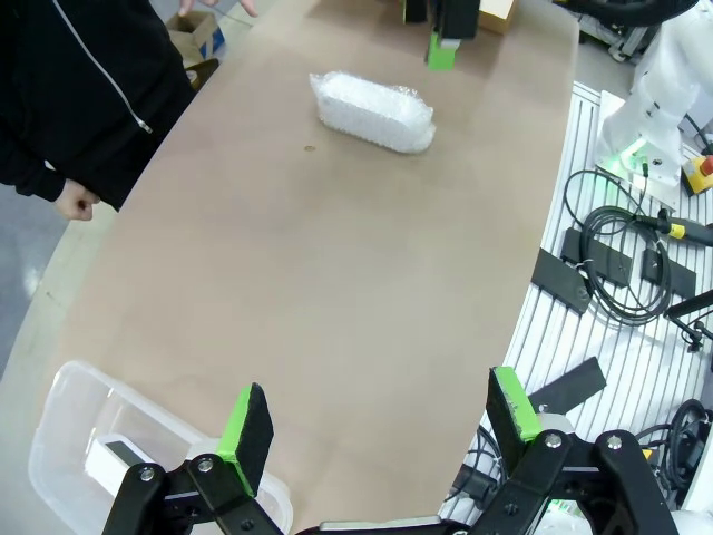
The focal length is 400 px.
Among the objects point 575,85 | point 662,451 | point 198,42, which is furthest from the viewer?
point 198,42

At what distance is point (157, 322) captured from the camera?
1.655ft

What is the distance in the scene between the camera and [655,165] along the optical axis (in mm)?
663

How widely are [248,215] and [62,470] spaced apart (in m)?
0.458

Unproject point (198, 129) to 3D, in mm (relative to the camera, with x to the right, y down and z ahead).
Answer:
(-253, -228, 590)

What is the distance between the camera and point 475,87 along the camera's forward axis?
0.598 metres

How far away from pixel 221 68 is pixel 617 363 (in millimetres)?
885

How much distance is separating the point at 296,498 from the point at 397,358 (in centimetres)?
21.7

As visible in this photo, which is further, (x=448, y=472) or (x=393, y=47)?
(x=393, y=47)

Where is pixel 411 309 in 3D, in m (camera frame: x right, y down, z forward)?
(0.070, 0.047, 0.501)

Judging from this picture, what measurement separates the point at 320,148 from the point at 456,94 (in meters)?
0.239

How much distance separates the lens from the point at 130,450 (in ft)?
1.416

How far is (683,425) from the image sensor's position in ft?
1.746

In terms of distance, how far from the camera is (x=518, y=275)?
20.04 inches

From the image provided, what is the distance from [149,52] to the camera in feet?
1.883

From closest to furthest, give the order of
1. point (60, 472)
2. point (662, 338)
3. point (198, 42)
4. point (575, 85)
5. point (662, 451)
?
point (60, 472) < point (662, 451) < point (662, 338) < point (575, 85) < point (198, 42)

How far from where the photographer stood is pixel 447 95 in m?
0.593

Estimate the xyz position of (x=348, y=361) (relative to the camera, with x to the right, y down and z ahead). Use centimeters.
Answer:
(-0.9, 11.0, 48.6)

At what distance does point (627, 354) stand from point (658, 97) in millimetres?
468

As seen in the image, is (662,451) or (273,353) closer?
(273,353)

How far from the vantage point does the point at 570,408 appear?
1.881ft

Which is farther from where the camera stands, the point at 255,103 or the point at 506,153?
the point at 255,103

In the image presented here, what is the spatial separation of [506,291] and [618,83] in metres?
2.040
